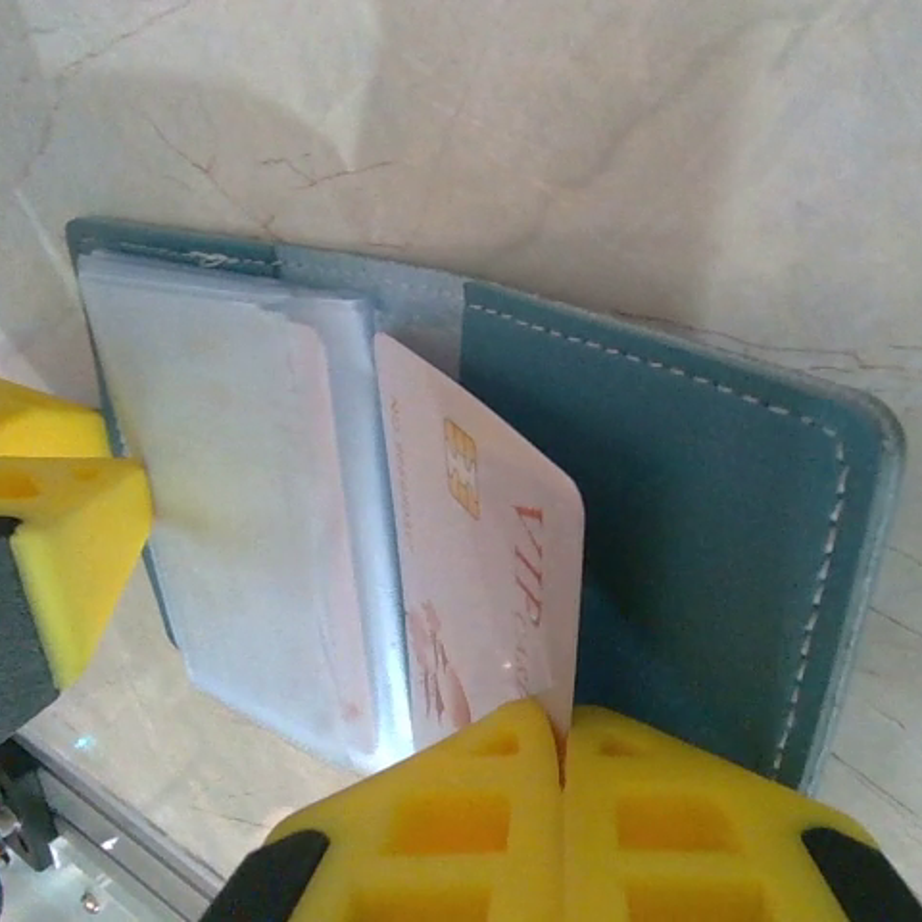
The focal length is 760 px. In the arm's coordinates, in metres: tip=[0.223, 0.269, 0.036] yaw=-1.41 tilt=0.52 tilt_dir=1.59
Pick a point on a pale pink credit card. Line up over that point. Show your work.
Pale pink credit card: pixel (473, 558)
Spot straight below the gripper: (626, 663)
Error right in the image ~ -0.018 m
Error up in the image ~ 0.017 m
Image right, in the arm's axes = (cos(yaw), sin(yaw)) = (cos(-1.41), sin(-1.41)) = (0.160, -0.987)
Image up, in the arm's axes = (-sin(yaw), cos(yaw)) = (0.987, 0.160)
Move = error right * image right + error up * image up = -0.018 * (0.160, -0.987) + 0.017 * (0.987, 0.160) = (0.014, 0.020) m
New position = tip + move = (0.223, 0.269) + (0.014, 0.020) = (0.237, 0.289) m
Length of the move = sqrt(0.014**2 + 0.020**2) = 0.024 m
Lined up to begin with (within 0.02 m)? 0.024 >= 0.02, so no
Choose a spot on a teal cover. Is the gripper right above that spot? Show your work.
Teal cover: pixel (713, 521)
Spot straight below the gripper: (626, 663)
Error right in the image ~ 0.011 m
Error up in the image ~ 0.026 m
Image right, in the arm's axes = (cos(yaw), sin(yaw)) = (cos(-1.41), sin(-1.41)) = (0.160, -0.987)
Image up, in the arm's axes = (-sin(yaw), cos(yaw)) = (0.987, 0.160)
Move = error right * image right + error up * image up = 0.011 * (0.160, -0.987) + 0.026 * (0.987, 0.160) = (0.027, -0.007) m
New position = tip + move = (0.223, 0.269) + (0.027, -0.007) = (0.250, 0.262) m
Length of the move = sqrt(0.027**2 + (-0.007)**2) = 0.028 m
Lined up (within 0.02 m)? 0.028 >= 0.02, so no
